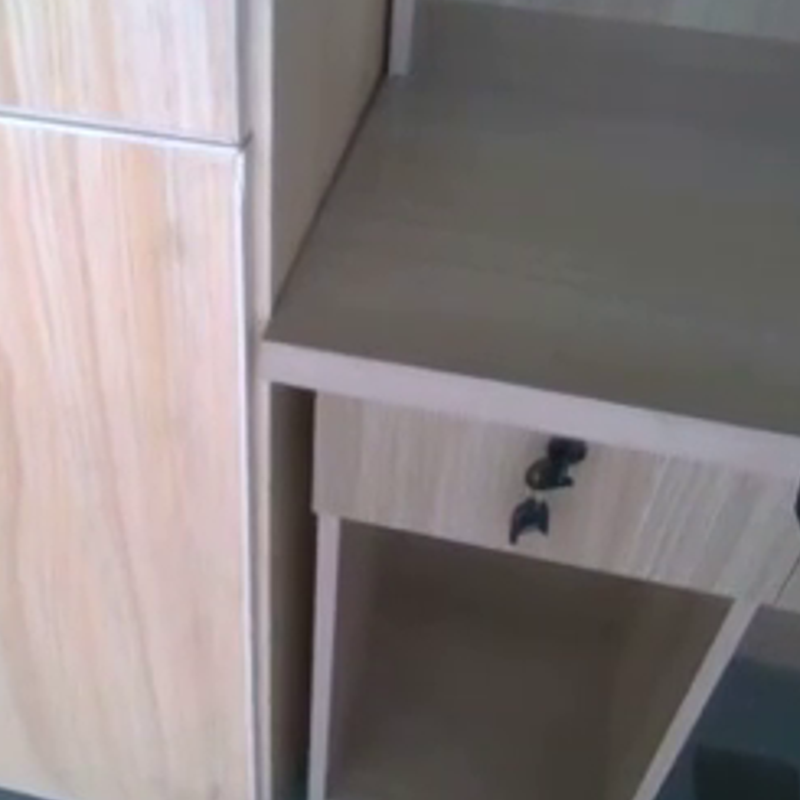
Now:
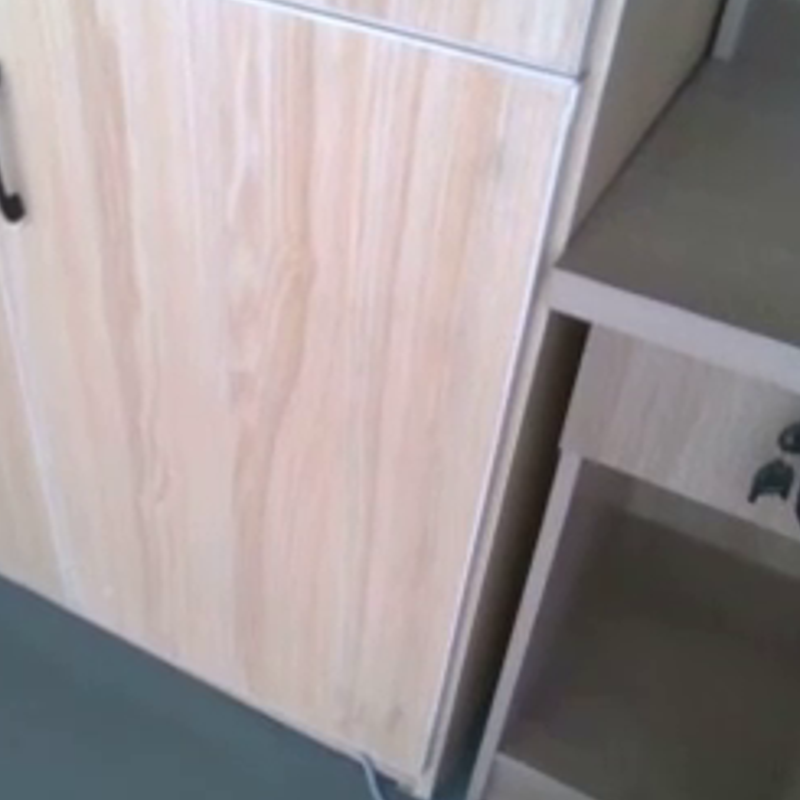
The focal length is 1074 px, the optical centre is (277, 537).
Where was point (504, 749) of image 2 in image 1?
[332, 798]
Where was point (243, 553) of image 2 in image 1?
[15, 666]
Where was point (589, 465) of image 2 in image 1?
[347, 524]
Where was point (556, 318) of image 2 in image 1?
[278, 389]
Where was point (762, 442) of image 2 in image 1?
[511, 481]
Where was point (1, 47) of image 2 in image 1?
out of view
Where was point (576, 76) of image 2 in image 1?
[238, 144]
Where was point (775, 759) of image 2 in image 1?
[593, 742]
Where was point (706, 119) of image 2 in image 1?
[394, 144]
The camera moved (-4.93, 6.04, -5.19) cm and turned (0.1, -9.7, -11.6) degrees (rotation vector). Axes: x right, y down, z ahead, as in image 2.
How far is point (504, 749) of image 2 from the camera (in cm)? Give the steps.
Same point in image 1: (332, 798)
Lens distortion: small
With the camera's turn undone = (332, 798) rotated by (-0.1, 9.7, 11.6) degrees = (461, 829)
Disparity in y = 829 - 749 = 80 px
Pixels from centre = 829 - 537 = 292 px
Depth = (focal length · move down - pixels from centre · move ahead) / disparity = (1074 · 6.04 - 292 · (-5.19)) / 80 = (6486.96 - (-1515.48)) / 80 = 8002.44 / 80 = 100.0 cm
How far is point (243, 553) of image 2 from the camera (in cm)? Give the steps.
Same point in image 1: (15, 666)
Lens distortion: small
With the camera's turn undone = (15, 666) rotated by (-0.1, 9.7, 11.6) degrees = (181, 629)
Disparity in y = 629 - 553 = 76 px
Pixels from centre = 629 - 537 = 92 px
Depth = (focal length · move down - pixels from centre · move ahead) / disparity = (1074 · 6.04 - 92 · (-5.19)) / 76 = (6486.96 - (-477.48)) / 76 = 6964.44 / 76 = 91.6 cm
